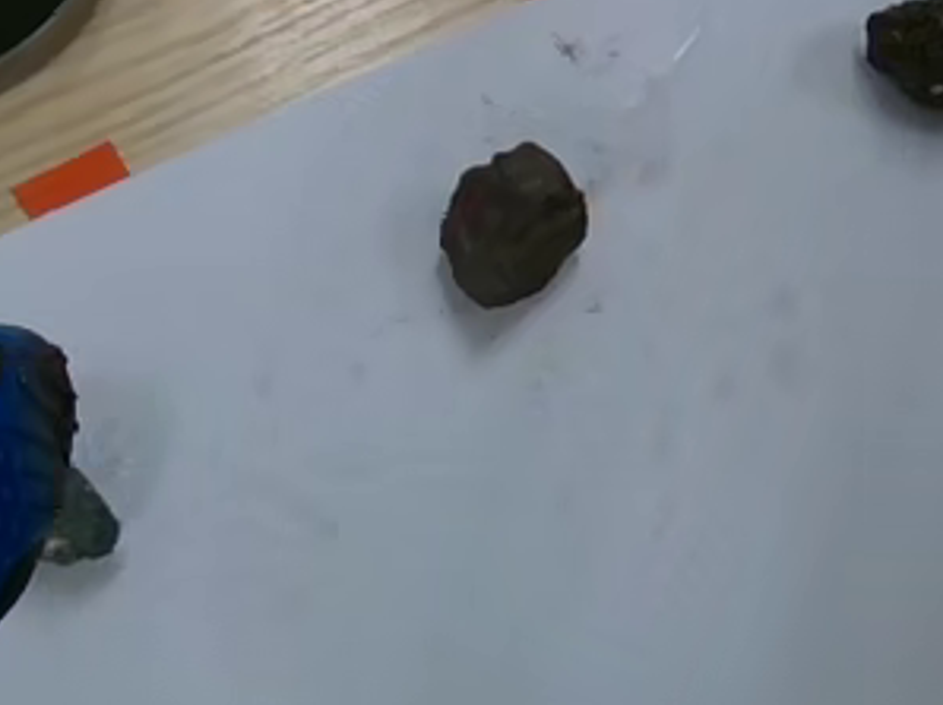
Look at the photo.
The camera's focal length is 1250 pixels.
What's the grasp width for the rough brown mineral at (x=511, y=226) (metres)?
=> Looks like 0.025 metres.
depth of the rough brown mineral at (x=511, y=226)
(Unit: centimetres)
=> It's roughly 21.2 centimetres from the lens.
